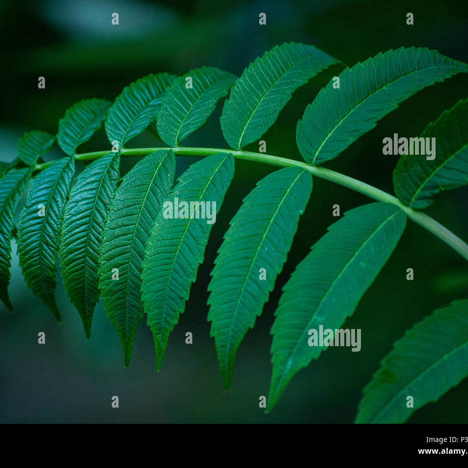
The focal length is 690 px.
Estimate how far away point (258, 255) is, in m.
0.270
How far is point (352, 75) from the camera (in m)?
0.297
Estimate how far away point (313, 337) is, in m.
0.248
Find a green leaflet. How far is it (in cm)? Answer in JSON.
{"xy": [251, 255], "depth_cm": 27.1}
